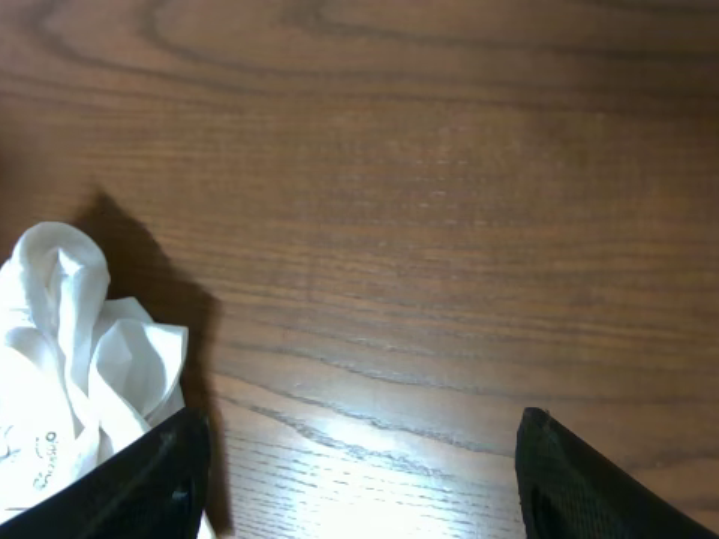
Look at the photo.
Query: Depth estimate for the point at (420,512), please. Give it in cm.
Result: About 25.8 cm.
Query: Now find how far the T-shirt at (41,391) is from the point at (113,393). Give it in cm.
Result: About 4.3 cm.
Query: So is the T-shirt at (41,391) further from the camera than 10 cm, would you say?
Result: Yes.
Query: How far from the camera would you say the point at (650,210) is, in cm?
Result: About 22.4 cm.
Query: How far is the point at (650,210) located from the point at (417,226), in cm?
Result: About 11.0 cm.
